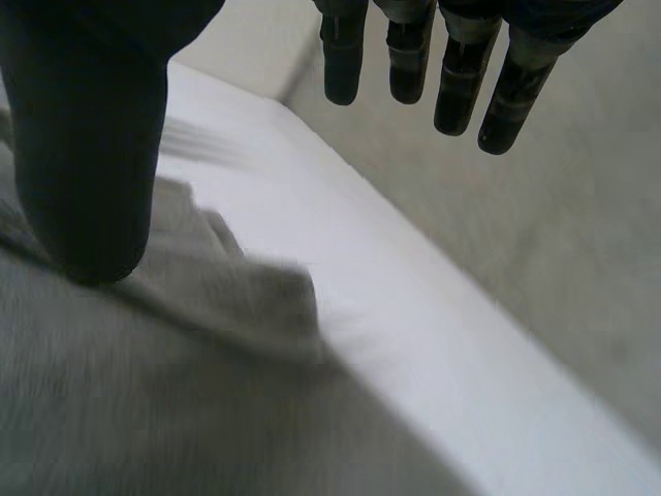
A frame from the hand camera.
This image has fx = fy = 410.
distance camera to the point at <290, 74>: 0.887 meters
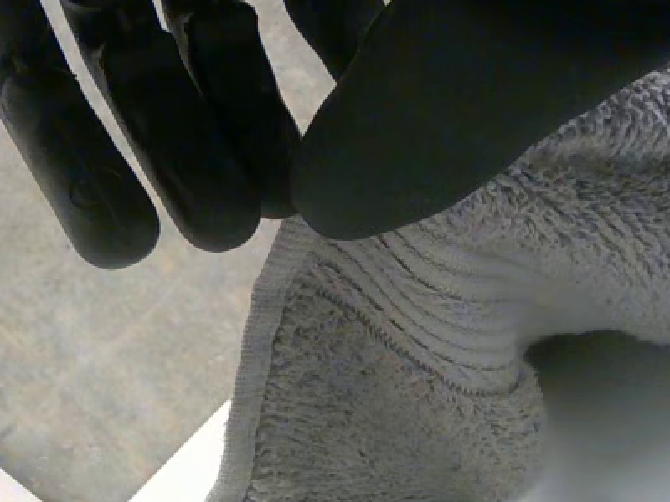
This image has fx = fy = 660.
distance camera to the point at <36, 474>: 0.626 meters
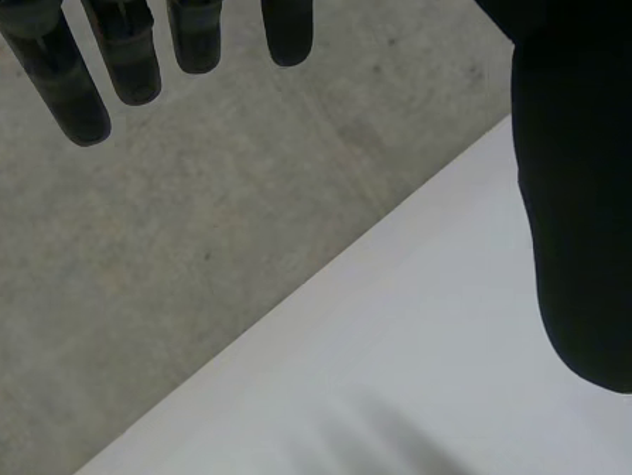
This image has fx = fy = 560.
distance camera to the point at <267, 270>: 0.677 meters
